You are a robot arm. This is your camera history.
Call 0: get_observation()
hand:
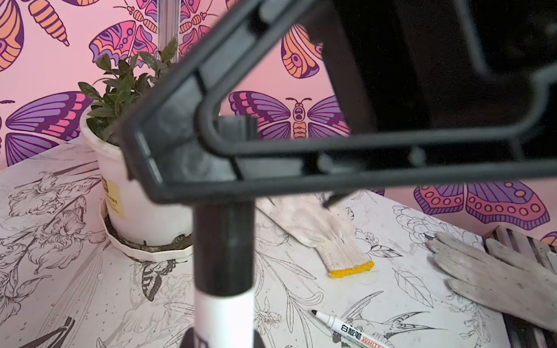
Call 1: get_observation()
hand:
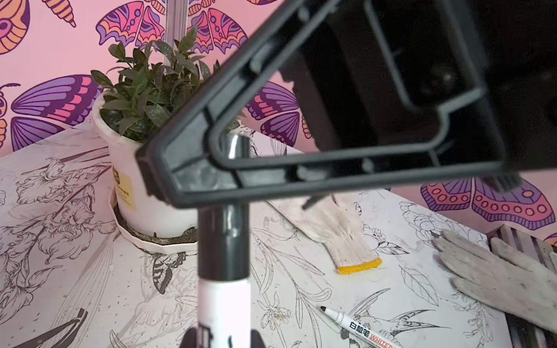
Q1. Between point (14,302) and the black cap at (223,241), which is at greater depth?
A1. Point (14,302)

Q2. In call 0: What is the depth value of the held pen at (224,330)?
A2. 6.0 centimetres

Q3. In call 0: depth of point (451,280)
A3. 44.9 centimetres

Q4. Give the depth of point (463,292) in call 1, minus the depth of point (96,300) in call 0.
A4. 16.7 centimetres

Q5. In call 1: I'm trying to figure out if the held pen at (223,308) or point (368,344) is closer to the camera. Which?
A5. The held pen at (223,308)

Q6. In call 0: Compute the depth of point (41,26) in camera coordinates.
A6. 38.9 centimetres

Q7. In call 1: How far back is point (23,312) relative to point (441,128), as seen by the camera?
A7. 16.5 centimetres

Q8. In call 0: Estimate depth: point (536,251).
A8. 56.5 centimetres

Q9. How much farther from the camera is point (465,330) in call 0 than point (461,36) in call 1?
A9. 32.2 centimetres

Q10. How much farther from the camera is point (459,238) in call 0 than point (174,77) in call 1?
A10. 26.8 centimetres

